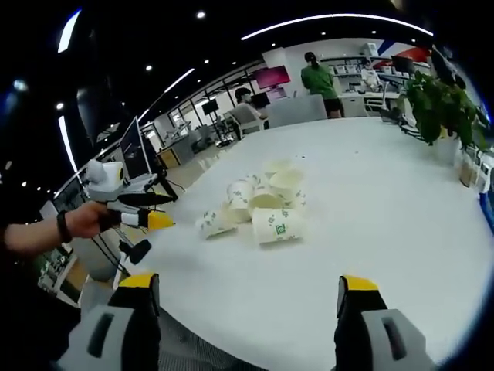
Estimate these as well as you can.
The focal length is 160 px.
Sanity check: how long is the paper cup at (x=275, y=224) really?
about 89 mm
